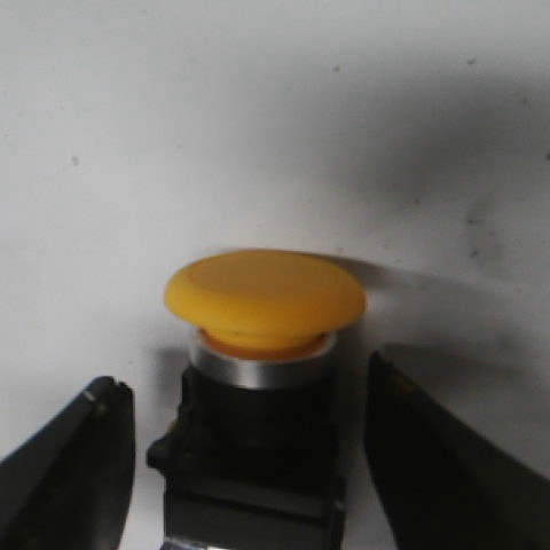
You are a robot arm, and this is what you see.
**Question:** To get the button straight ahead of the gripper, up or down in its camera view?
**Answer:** Up from the camera's view.

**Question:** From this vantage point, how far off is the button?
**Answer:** Estimated at 9.4cm.

